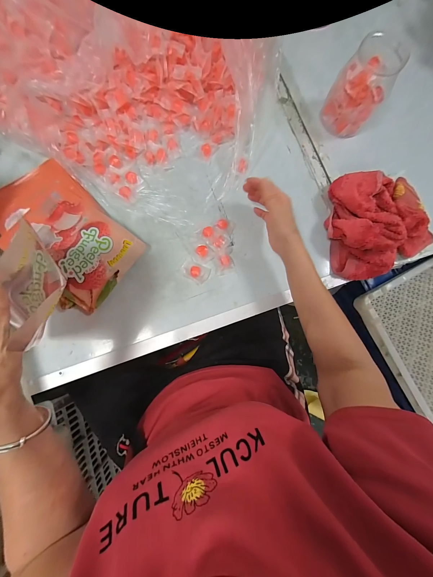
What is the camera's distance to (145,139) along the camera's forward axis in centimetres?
45.9

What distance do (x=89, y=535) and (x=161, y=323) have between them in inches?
10.71

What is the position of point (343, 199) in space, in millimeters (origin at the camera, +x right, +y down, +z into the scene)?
(236, -166, 429)

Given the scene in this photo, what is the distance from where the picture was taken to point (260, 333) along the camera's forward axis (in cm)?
50.9

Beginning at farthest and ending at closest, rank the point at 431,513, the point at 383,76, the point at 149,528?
the point at 383,76
the point at 149,528
the point at 431,513

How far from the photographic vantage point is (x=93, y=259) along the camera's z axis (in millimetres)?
409

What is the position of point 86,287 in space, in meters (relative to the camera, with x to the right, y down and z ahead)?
(-0.230, -0.001, 0.408)

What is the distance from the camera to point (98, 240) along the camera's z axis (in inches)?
16.27

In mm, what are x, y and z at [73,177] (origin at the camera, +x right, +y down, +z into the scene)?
(-274, -213, 442)

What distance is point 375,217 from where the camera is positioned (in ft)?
1.306

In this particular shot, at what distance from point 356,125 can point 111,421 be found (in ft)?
2.555

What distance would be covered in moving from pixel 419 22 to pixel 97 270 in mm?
905

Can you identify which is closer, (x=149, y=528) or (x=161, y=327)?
(x=149, y=528)

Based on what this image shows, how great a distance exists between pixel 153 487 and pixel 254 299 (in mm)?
307

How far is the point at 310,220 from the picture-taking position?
1.549 ft

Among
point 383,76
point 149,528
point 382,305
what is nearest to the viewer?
point 149,528

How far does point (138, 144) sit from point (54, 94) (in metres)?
0.146

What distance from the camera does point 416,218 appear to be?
395 millimetres

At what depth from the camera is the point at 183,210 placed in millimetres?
462

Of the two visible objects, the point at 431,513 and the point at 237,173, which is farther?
the point at 237,173

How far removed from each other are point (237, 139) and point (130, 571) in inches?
22.60

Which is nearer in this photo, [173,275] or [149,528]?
[149,528]

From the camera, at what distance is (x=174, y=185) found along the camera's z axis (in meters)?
0.469
